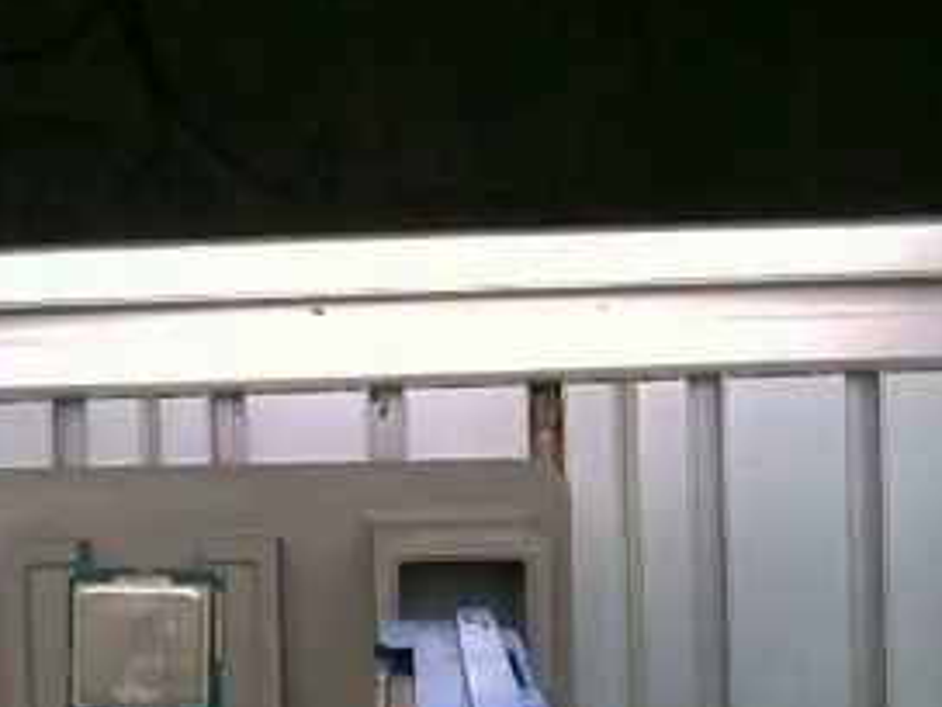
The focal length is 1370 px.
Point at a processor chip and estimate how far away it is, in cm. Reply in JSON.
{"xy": [143, 629], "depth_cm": 32.5}
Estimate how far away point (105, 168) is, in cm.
117.7
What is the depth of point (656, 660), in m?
0.35
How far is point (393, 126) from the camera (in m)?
1.18
